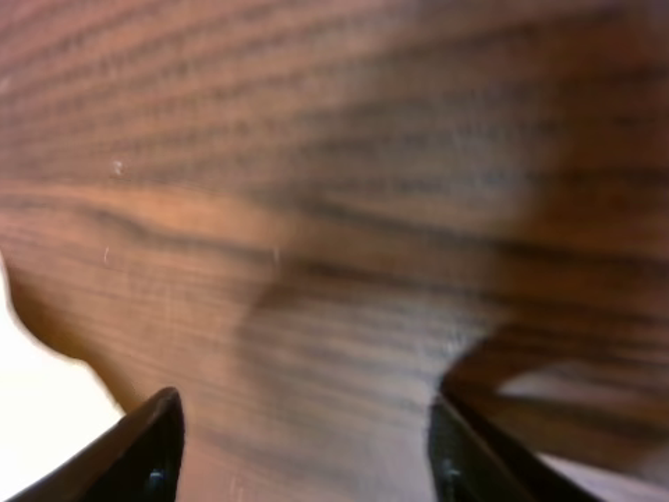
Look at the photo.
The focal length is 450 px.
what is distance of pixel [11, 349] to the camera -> 16.2cm.
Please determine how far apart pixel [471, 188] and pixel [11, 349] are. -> 17.3cm.
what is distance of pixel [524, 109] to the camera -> 7.5cm.
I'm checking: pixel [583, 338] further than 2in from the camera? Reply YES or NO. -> YES.
